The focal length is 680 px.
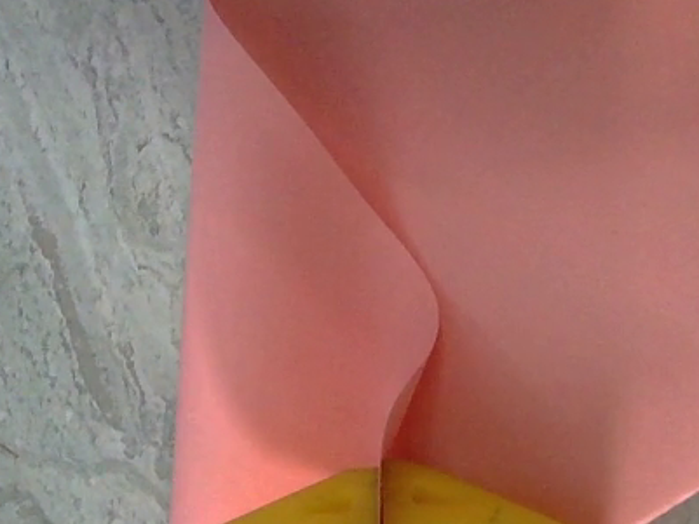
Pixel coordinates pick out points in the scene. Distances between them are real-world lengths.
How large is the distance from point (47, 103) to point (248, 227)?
0.197 feet

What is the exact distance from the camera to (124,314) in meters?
0.127

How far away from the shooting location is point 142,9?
0.405ft

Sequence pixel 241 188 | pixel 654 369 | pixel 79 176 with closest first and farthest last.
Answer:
1. pixel 654 369
2. pixel 241 188
3. pixel 79 176

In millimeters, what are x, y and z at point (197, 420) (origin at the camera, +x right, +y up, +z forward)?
(-25, -26, 113)

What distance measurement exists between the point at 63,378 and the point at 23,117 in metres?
0.054

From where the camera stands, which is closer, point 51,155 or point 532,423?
point 532,423

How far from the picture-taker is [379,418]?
3.74 inches

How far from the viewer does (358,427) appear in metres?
0.097

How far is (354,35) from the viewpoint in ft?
0.320

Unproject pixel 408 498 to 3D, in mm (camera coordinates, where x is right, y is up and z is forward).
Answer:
(7, -28, 80)

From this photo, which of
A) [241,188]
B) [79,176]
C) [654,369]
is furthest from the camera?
[79,176]

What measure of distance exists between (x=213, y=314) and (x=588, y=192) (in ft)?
0.200

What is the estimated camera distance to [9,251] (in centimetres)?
14.4

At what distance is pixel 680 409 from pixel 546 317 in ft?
0.060

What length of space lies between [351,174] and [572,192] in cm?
3.2

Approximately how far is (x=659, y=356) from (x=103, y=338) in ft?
0.319

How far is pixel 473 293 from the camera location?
0.289 feet

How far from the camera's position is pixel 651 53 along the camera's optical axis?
0.077m

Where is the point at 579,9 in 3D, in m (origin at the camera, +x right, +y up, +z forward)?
(0.028, 0.031, 0.081)

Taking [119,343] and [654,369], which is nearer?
[654,369]

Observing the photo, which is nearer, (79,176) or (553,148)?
(553,148)

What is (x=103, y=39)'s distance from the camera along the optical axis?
12.9cm
